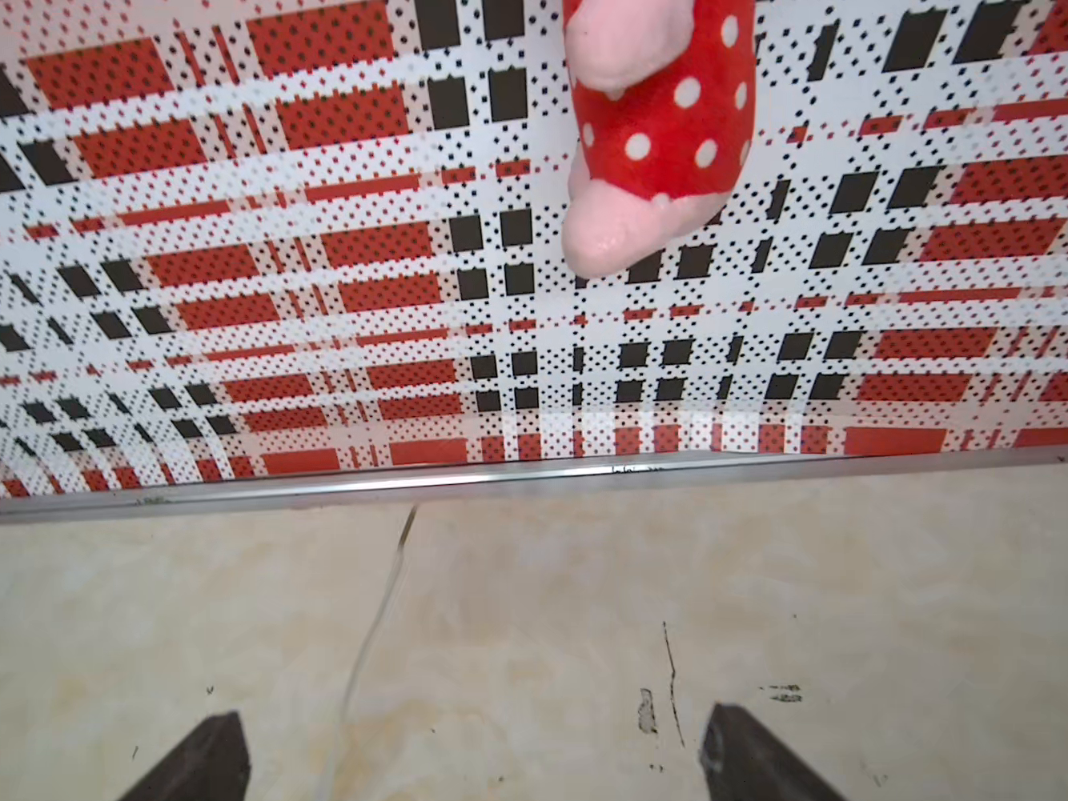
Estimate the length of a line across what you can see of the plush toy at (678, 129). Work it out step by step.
True size ≈ 6.1 cm
Edges: (579, 129), (752, 130)
Size in the image = √((752 - 579)² + (130 - 129)²) = 173 px
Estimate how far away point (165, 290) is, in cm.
35.4
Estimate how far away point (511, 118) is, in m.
0.279
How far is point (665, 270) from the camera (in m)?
0.336
